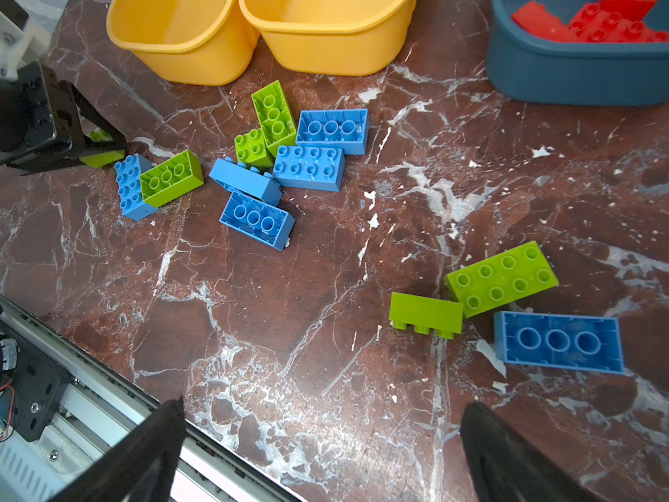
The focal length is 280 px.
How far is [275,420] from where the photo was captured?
23.8cm

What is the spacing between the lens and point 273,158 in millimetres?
285

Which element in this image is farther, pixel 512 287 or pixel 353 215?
pixel 353 215

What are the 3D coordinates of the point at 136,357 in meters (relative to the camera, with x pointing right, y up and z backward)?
(-0.205, -0.102, -0.279)

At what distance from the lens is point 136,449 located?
0.068m

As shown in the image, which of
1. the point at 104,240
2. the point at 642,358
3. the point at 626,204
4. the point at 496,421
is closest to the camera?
the point at 496,421

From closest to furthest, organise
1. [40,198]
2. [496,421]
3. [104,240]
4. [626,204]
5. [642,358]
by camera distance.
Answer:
[496,421] → [642,358] → [626,204] → [104,240] → [40,198]

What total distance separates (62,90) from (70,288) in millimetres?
202

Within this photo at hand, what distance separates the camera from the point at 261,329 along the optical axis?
10.13 inches

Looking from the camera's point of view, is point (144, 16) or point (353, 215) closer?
point (353, 215)

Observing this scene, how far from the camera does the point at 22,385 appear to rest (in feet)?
0.953

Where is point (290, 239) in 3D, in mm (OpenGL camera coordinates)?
(-43, 10, -270)

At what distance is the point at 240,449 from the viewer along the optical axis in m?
0.239

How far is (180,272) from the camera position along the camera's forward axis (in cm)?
28.8

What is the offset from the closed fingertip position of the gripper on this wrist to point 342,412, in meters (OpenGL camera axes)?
(0.012, -0.072, -0.135)

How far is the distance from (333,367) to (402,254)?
0.352 ft

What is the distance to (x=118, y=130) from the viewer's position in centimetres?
35.3

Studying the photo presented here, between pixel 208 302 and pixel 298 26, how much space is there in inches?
9.71

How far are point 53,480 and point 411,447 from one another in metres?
0.352

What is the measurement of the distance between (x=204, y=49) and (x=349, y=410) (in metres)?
0.340

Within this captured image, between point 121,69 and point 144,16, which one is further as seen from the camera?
point 121,69

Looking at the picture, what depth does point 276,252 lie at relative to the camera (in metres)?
0.270

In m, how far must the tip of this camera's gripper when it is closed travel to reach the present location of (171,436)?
0.045

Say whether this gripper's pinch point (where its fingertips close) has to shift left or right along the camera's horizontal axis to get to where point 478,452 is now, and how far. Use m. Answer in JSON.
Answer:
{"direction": "right", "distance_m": 0.049}

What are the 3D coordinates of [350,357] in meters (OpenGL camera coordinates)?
(0.012, -0.084, -0.237)

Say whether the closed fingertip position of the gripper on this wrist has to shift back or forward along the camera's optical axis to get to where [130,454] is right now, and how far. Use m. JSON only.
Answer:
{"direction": "back", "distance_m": 0.027}

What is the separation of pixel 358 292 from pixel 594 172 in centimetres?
20.1
